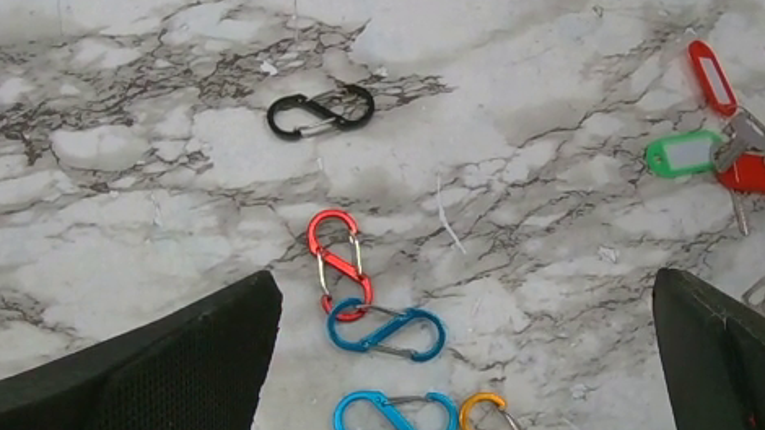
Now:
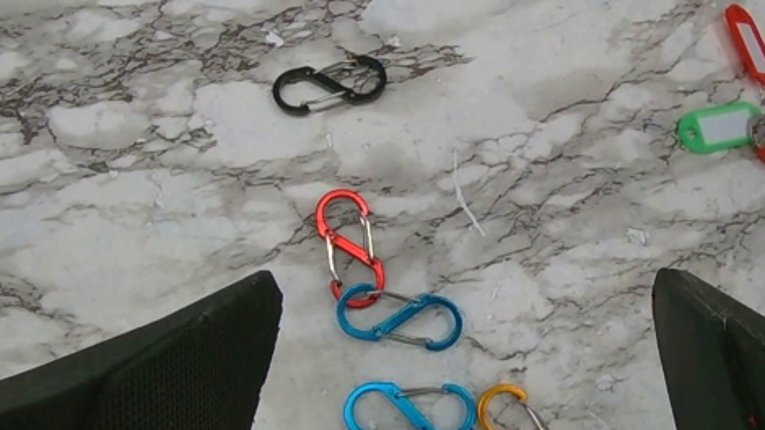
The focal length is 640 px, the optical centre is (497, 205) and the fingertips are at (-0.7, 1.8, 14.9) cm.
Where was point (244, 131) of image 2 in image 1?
[240, 154]
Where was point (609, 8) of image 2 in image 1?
[582, 43]
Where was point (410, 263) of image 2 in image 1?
[396, 279]
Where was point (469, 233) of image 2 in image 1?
[451, 251]
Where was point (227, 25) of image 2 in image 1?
[223, 54]
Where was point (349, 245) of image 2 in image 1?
[338, 262]
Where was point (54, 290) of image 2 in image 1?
[56, 304]
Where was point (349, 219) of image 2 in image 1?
[338, 237]
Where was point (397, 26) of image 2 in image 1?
[385, 58]
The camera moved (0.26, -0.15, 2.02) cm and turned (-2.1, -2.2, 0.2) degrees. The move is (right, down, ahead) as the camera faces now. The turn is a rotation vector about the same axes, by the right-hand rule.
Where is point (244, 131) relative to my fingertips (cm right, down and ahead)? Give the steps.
Match in image 1: (240, 154)
Lens distortion: small
With the camera's turn undone = (240, 154) rotated by (2.1, 2.2, -0.2) degrees = (267, 132)
Shift in x = 267 - 244 = 23 px
Pixels from centre = 267 - 497 = -230 px
Depth = (focal length * move right - pixels from centre * move ahead) / shift = (640 * 0.26 - (-230) * 2.02) / 23 = (166.4 - (-464.6)) / 23 = 631 / 23 = 27.4 cm
Right of the camera = (x - centre x) * depth / focal length = (244 - 497) * 27.4 / 640 = -10.8 cm
Down from the camera = (y - centre y) * depth / focal length = (131 - 205) * 27.4 / 640 = -3.2 cm
Offset = (right, down, depth) - fingertips = (-10.8, -3.2, 27.4) - (-0.7, 1.8, 14.9) = (-10.1, -5.0, 12.5) cm
Would the fingertips close on that exact spot? no
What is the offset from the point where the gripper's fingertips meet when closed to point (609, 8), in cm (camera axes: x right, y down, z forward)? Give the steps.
Match in image 1: (582, 43)
Lens distortion: small
With the camera's turn undone = (582, 43) rotated by (2.1, 2.2, -0.2) degrees = (608, 16)
Shift in y = 16 - 8 = 8 px, too small to triangulate
Depth by eye ≈ 33.2 cm
Right of the camera = (x - centre x) * depth / focal length = (609 - 497) * 33.2 / 640 = 5.8 cm
Down from the camera = (y - centre y) * depth / focal length = (8 - 205) * 33.2 / 640 = -10.2 cm
Offset = (right, down, depth) - fingertips = (5.8, -10.2, 33.2) - (-0.7, 1.8, 14.9) = (6.5, -12.0, 18.3) cm
Would the fingertips close on that exact spot? no
